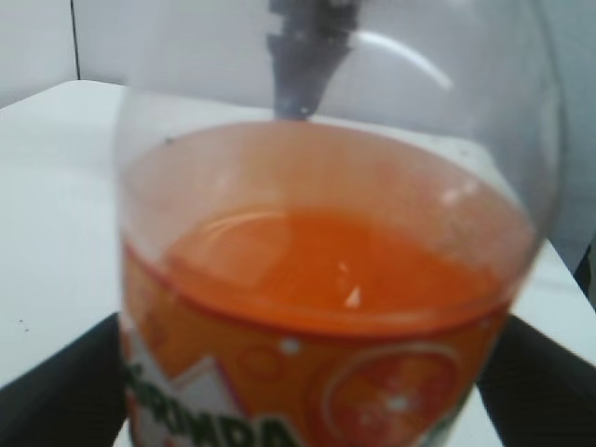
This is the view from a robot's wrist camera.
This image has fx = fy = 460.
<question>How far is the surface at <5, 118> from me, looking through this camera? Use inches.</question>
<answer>19.0in.</answer>
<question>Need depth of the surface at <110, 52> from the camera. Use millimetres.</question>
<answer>628mm.</answer>
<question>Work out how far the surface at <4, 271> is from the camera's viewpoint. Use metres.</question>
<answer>0.280m.</answer>
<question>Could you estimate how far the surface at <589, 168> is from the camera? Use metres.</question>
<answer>0.539m.</answer>
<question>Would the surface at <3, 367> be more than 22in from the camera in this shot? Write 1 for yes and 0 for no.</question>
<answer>0</answer>
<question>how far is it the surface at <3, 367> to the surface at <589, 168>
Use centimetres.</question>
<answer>58.9cm.</answer>
